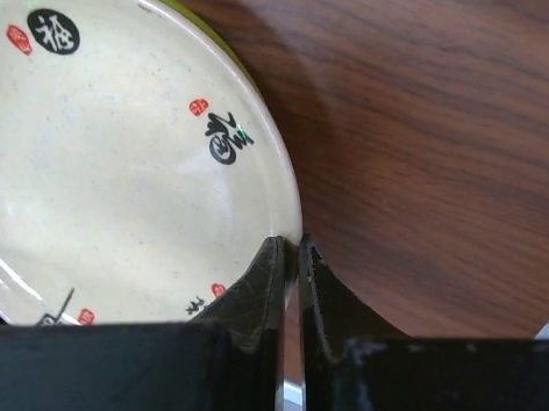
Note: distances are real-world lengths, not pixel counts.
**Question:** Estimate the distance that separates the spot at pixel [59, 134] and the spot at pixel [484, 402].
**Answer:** 17.4 cm.

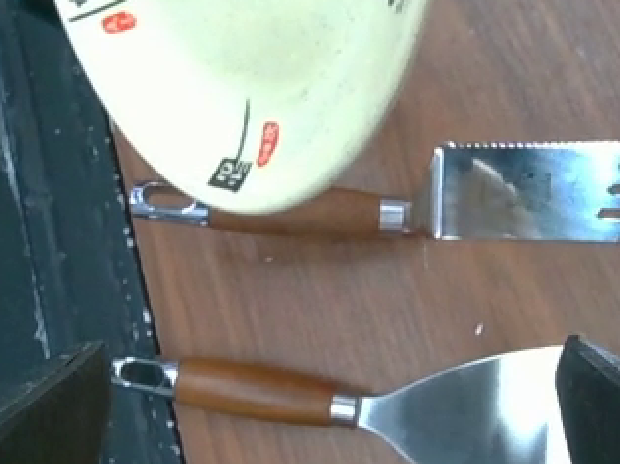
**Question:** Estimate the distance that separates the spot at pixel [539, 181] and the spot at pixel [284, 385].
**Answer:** 15.4 cm.

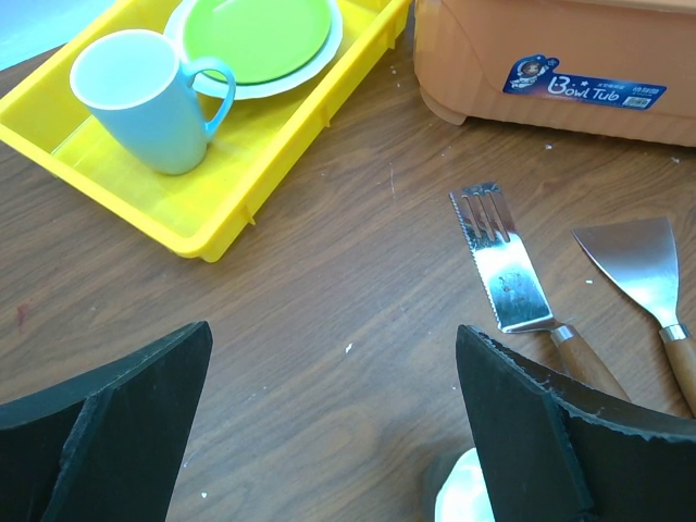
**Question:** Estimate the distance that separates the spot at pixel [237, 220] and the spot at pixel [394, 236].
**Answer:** 13.7 cm.

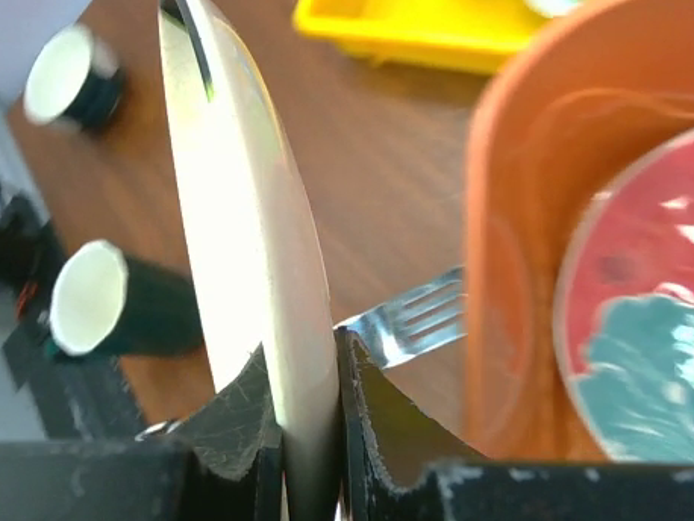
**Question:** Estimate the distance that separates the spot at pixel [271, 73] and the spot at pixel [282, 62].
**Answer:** 1.4 cm.

